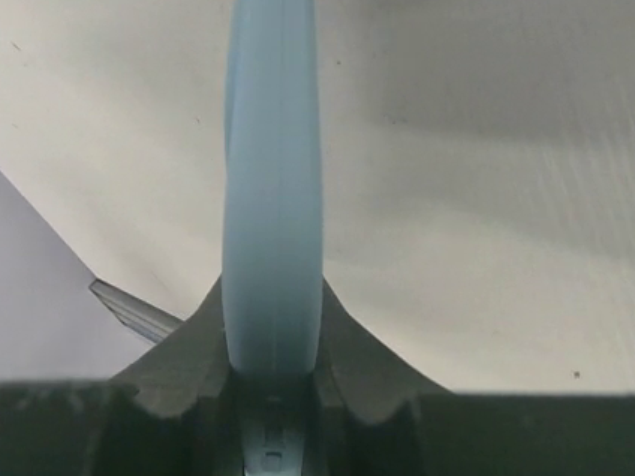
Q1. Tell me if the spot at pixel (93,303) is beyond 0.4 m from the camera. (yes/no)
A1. Yes.

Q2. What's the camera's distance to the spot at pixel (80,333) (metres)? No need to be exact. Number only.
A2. 0.72

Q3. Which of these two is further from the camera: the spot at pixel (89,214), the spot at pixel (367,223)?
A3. spot at pixel (89,214)

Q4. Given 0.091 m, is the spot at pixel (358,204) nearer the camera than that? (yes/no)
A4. No.

